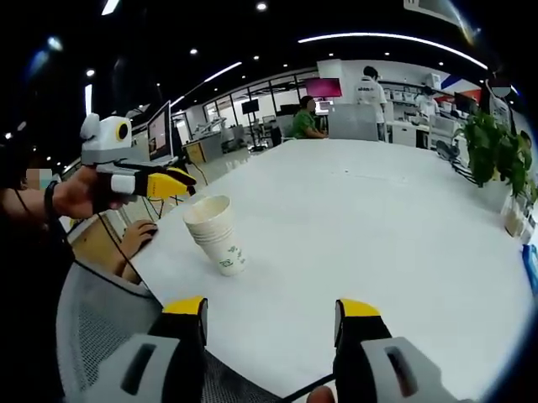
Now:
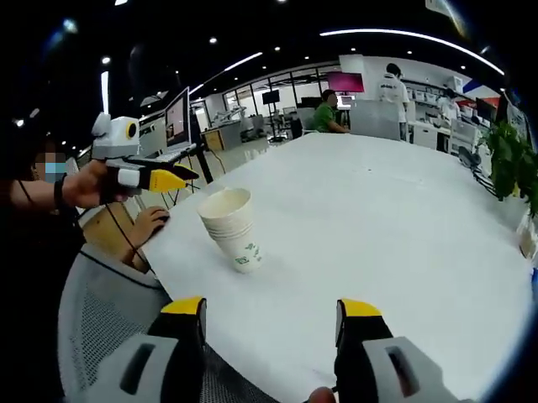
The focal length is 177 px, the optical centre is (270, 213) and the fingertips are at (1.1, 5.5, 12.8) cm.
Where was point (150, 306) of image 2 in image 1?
[143, 314]
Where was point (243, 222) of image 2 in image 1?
[224, 226]
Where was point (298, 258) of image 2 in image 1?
[280, 259]
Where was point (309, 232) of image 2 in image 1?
[290, 235]
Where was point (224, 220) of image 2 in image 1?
[206, 224]
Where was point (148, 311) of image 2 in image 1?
[141, 319]
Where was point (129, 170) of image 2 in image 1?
[122, 175]
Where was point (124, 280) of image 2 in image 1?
[118, 290]
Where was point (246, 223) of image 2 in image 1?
[226, 227]
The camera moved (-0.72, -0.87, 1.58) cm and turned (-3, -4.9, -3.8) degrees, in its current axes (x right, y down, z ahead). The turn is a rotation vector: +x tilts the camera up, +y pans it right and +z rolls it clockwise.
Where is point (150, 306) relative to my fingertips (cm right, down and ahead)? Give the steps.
In image 1: (143, 314)
Lens distortion: too large to triangulate
Estimated depth ≈ 20.7 cm
Right of the camera ≈ -19.4 cm
Down from the camera ≈ 15.0 cm
Offset = (right, down, depth) − fingertips = (-19.4, 15.0, 20.7) − (1.1, 5.5, 12.8) = (-20.5, 9.5, 7.9) cm
Would closing now pinch that exact spot? no
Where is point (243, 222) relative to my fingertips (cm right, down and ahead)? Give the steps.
In image 1: (224, 226)
Lens distortion: small
Corrected for the turn = (224, 226) rotated by (3, 4.9, 3.8) degrees = (239, 214)
Disparity in y = 214 − 222 = -8 px, too small to triangulate
Estimated depth ≈ 21.4 cm
Right of the camera = (x − centre x) × depth / focal length = (243 − 270) × 21.4 / 177 = -3.3 cm
Down from the camera = (y − centre y) × depth / focal length = (222 − 213) × 21.4 / 177 = 1.1 cm
Offset = (right, down, depth) − fingertips = (-3.3, 1.1, 21.4) − (1.1, 5.5, 12.8) = (-4.4, -4.4, 8.6) cm
Would closing now pinch that exact spot? no
